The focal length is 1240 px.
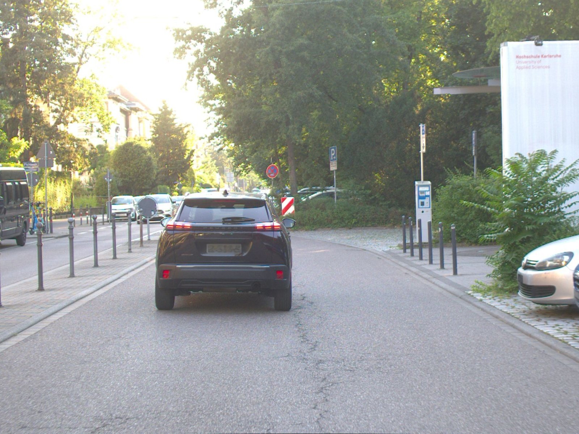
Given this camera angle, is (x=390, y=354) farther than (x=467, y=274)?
No

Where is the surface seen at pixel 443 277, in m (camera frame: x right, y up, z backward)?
(2.76, -1.09, -22.24)

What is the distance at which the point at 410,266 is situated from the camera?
2621 cm

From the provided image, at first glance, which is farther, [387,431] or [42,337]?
[42,337]

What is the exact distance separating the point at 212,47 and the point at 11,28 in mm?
32210

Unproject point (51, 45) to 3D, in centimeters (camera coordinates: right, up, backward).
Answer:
(-1493, 1071, -7800)

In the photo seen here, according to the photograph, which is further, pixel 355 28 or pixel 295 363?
pixel 355 28

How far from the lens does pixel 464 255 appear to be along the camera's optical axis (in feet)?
94.2

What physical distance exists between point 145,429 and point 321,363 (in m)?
3.35

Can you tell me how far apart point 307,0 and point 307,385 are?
39.0 meters

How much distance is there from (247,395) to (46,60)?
7043cm

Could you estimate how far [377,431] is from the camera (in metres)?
7.98

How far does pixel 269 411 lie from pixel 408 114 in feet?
136

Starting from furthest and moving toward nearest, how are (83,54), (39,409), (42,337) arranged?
(83,54), (42,337), (39,409)

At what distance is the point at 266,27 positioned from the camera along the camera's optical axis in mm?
48930

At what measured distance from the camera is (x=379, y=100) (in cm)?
5997

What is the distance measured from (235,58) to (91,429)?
1703 inches

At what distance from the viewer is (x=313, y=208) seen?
1976 inches

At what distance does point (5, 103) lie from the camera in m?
72.8

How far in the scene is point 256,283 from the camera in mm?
15016

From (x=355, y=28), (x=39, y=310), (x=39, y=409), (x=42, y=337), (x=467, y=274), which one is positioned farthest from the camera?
(x=355, y=28)

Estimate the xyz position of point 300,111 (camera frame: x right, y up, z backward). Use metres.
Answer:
(0.41, 4.06, -47.87)

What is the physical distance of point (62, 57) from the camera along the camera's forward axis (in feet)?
261
